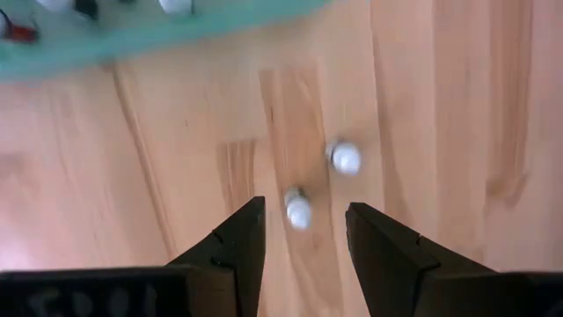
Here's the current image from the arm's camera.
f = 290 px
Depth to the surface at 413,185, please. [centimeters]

about 24.0 cm

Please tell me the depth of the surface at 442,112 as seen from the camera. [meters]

about 0.228 m

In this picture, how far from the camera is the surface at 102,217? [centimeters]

about 22.6 cm

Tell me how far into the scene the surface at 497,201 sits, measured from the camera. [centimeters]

about 25.9 cm

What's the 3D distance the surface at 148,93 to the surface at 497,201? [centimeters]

about 31.2 cm

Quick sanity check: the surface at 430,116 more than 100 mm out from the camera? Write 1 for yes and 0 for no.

1

